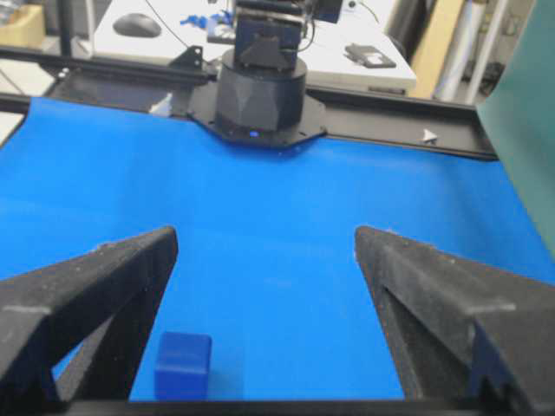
Check which of point <23, 320> and point <538, 247> is farther from the camera.
a. point <23, 320> b. point <538, 247>
-> b
Check which of point <128, 251> and point <336, 323> is farther from the camera.
a. point <336, 323> b. point <128, 251>
-> a
Check which of point <403, 29> and point <234, 64> is farther from the camera.
a. point <403, 29> b. point <234, 64>
-> a
Tell me the distance from the camera to point <411, 234>.
a. 639.4 centimeters b. 299.0 centimeters c. 139.8 centimeters d. 65.4 centimeters
-> d
I want to know how far point <336, 323> is from point <538, 247>.
a. 30.1 centimeters b. 53.3 centimeters
-> a
In the actual world, point <128, 251> is how far from point <403, 29>?
a. 155.7 centimeters b. 218.1 centimeters
-> b
